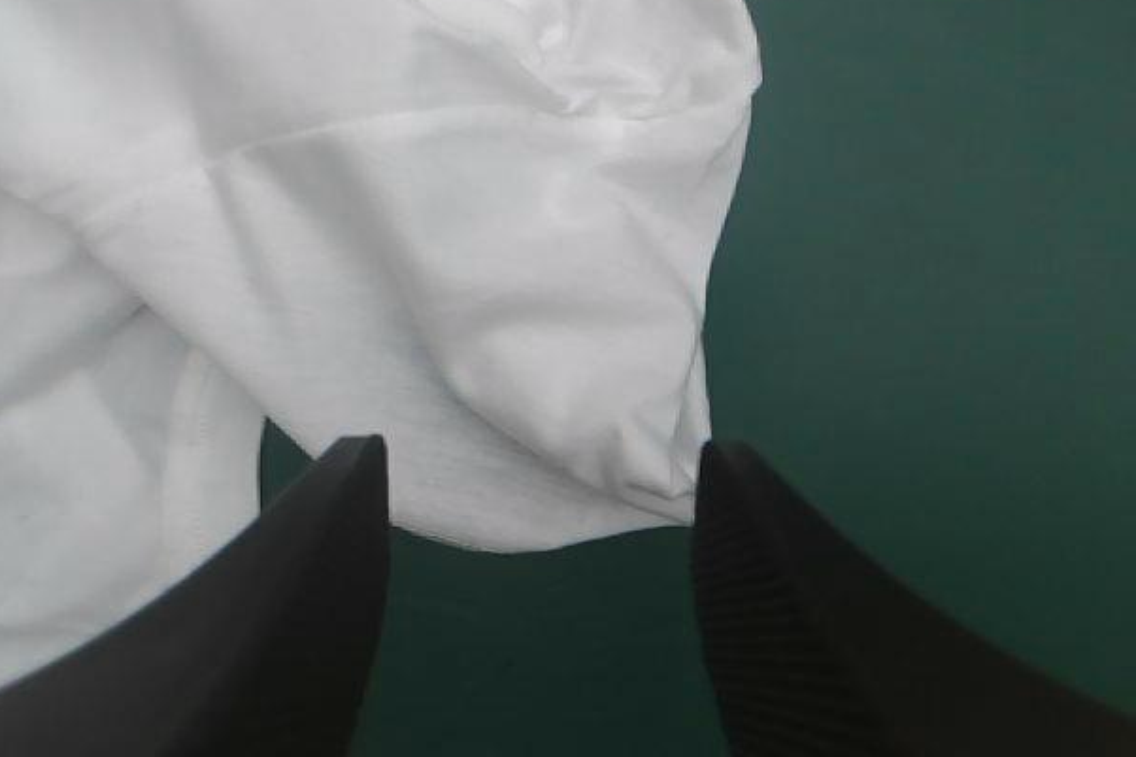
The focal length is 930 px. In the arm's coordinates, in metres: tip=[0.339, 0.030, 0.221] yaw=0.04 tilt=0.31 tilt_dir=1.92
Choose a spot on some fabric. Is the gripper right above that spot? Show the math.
Fabric: pixel (384, 167)
Spot straight below the gripper: (577, 361)
Gap right in the image ≈ -0.050 m
Gap up in the image ≈ 0.047 m
Image right, in the arm's axes = (cos(yaw), sin(yaw)) = (cos(0.04), sin(0.04)) = (0.999, 0.040)
Image up, in the arm's axes = (-sin(yaw), cos(yaw)) = (-0.040, 0.999)
Move = gap right × image right + gap up × image up = -0.050 × (0.999, 0.040) + 0.047 × (-0.040, 0.999) = (-0.052, 0.045) m
New position = tip + move = (0.339, 0.030) + (-0.052, 0.045) = (0.287, 0.075) m
Distance to move = √((-0.052)² + 0.045²) = 0.069 m
Lined up (within 0.02 m)? 0.069 ≥ 0.02, so no
